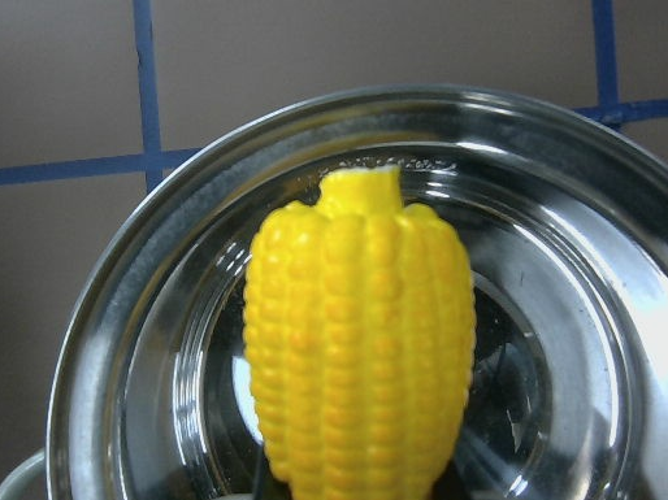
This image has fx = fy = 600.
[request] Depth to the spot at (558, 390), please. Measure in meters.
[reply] About 0.264 m from the camera.
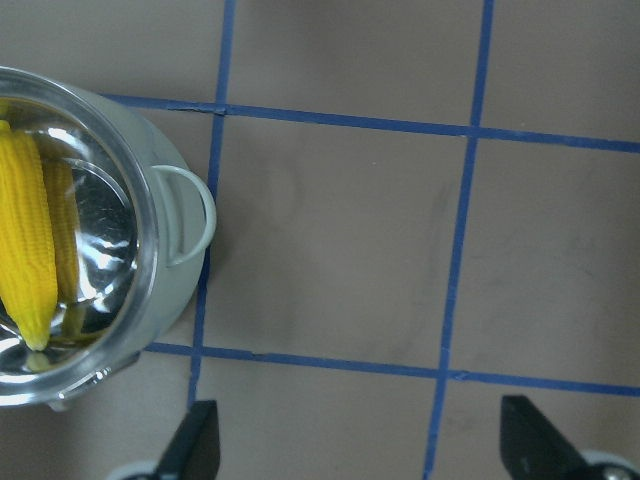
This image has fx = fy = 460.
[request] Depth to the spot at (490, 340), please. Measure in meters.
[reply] About 0.455 m from the camera.
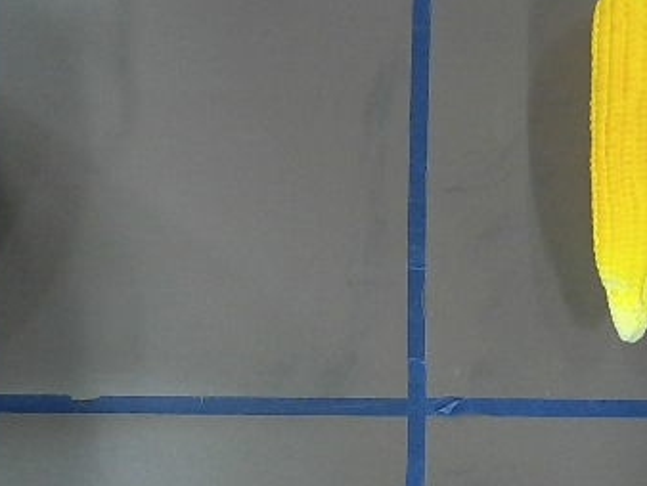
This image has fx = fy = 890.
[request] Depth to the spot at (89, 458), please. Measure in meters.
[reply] About 0.485 m from the camera.
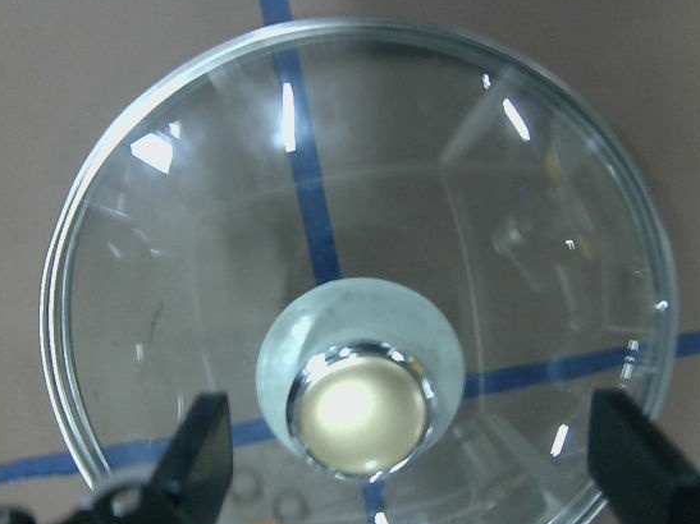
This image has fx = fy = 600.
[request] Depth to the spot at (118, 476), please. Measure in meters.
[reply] About 0.240 m from the camera.
